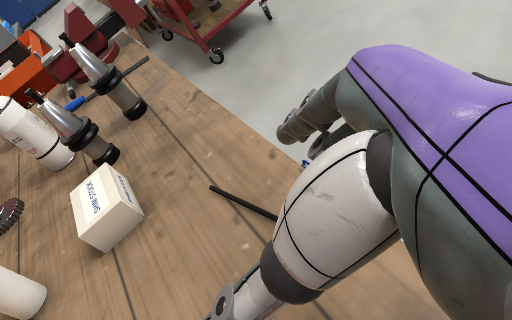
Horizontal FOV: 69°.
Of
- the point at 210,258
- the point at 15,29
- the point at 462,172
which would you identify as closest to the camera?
the point at 462,172

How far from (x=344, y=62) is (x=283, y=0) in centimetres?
117.3

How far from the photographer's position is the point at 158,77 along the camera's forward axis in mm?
834

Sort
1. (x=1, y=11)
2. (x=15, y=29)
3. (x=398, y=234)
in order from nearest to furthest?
1. (x=398, y=234)
2. (x=15, y=29)
3. (x=1, y=11)

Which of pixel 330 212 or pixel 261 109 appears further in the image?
pixel 261 109

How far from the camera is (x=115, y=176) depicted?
0.574 meters

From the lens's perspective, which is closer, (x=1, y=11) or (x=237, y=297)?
(x=237, y=297)

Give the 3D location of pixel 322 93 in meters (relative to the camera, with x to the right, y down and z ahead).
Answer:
(0.028, -0.028, 0.158)

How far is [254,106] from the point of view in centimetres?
221.2

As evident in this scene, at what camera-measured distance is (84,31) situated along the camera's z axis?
101.4cm

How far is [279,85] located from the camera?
222.0cm

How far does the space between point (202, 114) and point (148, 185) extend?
15.1cm

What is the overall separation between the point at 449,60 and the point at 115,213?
1666mm

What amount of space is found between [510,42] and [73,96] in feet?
5.586

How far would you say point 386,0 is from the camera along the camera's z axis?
7.295ft

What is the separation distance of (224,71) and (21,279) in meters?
2.311

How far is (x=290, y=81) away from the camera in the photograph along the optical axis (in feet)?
7.185

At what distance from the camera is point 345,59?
2.061 metres

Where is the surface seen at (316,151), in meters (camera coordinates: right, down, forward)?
(0.029, -0.004, 0.176)

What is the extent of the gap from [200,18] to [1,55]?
53.67 inches

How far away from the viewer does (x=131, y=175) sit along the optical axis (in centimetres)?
62.8

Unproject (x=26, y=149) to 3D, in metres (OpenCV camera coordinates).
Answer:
(-0.451, -0.021, 0.730)

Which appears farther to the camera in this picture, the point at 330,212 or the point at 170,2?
the point at 170,2
